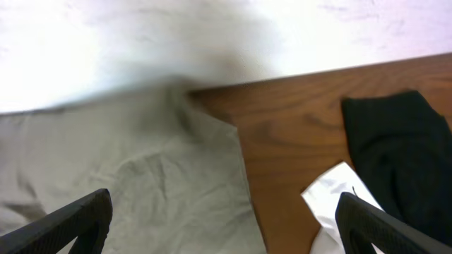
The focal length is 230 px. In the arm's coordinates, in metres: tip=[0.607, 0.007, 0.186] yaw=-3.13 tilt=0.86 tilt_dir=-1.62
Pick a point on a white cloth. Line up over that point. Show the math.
White cloth: pixel (337, 180)
Going straight down, the gripper lands at: (211, 222)
Gap right in the picture ≈ 0.160 m
Gap up in the picture ≈ 0.050 m
Picture right, in the arm's axes = (cos(yaw), sin(yaw)) = (cos(-3.13), sin(-3.13)) = (-1.000, -0.012)
Picture up, in the arm's axes = (-sin(yaw), cos(yaw)) = (0.012, -1.000)
Move = gap right * picture right + gap up * picture up = 0.160 * (-1.000, -0.012) + 0.050 * (0.012, -1.000) = (-0.159, -0.052) m
Target = tip + move = (0.607, 0.007) + (-0.159, -0.052) = (0.448, -0.045) m
Length of the move = sqrt((-0.159)^2 + (-0.052)^2) = 0.167 m
Lined up before moving (within 0.02 m)? 0.167 >= 0.02, so no
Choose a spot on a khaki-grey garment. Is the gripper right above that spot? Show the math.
Khaki-grey garment: pixel (131, 144)
Going straight down, the gripper lands at: (211, 222)
Gap right in the picture ≈ -0.108 m
Gap up in the picture ≈ 0.091 m
Picture right, in the arm's axes = (cos(yaw), sin(yaw)) = (cos(-3.13), sin(-3.13)) = (-1.000, -0.012)
Picture up, in the arm's axes = (-sin(yaw), cos(yaw)) = (0.012, -1.000)
Move = gap right * picture right + gap up * picture up = -0.108 * (-1.000, -0.012) + 0.091 * (0.012, -1.000) = (0.109, -0.090) m
Target = tip + move = (0.607, 0.007) + (0.109, -0.090) = (0.716, -0.083) m
Length of the move = sqrt(0.109^2 + (-0.090)^2) = 0.141 m
Lined up (within 0.02 m)? 0.141 >= 0.02, so no
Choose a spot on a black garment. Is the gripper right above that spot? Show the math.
Black garment: pixel (399, 137)
Going straight down, the gripper lands at: (211, 222)
Gap right in the picture ≈ 0.257 m
Gap up in the picture ≈ 0.112 m
Picture right, in the arm's axes = (cos(yaw), sin(yaw)) = (cos(-3.13), sin(-3.13)) = (-1.000, -0.012)
Picture up, in the arm's axes = (-sin(yaw), cos(yaw)) = (0.012, -1.000)
Move = gap right * picture right + gap up * picture up = 0.257 * (-1.000, -0.012) + 0.112 * (0.012, -1.000) = (-0.256, -0.115) m
Target = tip + move = (0.607, 0.007) + (-0.256, -0.115) = (0.351, -0.108) m
Length of the move = sqrt((-0.256)^2 + (-0.115)^2) = 0.281 m
Lined up (within 0.02 m)? 0.281 >= 0.02, so no
